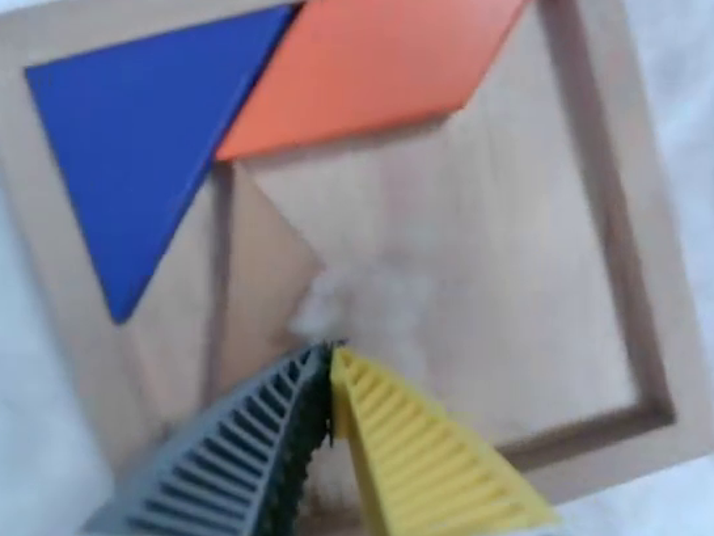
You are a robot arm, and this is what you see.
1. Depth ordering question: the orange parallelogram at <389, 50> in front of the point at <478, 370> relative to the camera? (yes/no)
yes
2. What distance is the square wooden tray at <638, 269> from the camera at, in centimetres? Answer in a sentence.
The z-distance from the camera to the square wooden tray at <638, 269> is 12.1 cm.
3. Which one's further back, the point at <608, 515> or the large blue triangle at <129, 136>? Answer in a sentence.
Of the pair the point at <608, 515> and the large blue triangle at <129, 136>, the one farther out is the point at <608, 515>.
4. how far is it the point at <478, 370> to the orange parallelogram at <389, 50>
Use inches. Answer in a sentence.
The estimated distance from the orange parallelogram at <389, 50> to the point at <478, 370> is 2.6 in.
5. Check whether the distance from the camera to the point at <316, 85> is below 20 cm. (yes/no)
yes
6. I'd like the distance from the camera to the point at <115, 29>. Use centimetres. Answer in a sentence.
The point at <115, 29> lies at roughly 10.1 cm from the camera.
